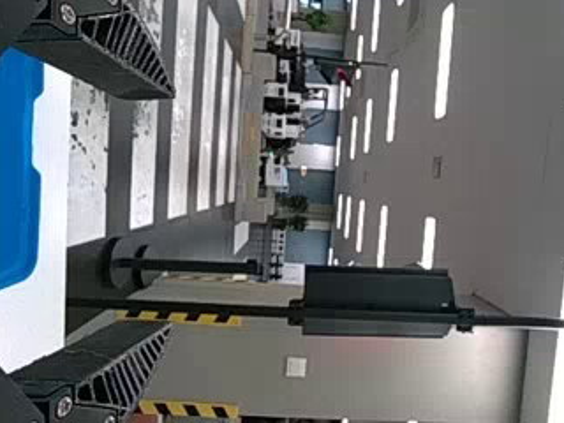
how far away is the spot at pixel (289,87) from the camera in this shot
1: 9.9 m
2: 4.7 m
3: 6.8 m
1
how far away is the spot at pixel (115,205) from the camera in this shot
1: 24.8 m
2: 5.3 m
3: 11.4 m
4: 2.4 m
4
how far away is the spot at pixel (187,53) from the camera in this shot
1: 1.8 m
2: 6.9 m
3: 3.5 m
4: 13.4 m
3
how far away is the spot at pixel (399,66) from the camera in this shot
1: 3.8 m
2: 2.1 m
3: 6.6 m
3
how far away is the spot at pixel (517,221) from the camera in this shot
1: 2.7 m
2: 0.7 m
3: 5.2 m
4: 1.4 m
1
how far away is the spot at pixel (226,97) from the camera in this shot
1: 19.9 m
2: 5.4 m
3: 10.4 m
2
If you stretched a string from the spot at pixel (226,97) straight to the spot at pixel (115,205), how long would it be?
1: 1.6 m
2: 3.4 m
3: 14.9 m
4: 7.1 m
2
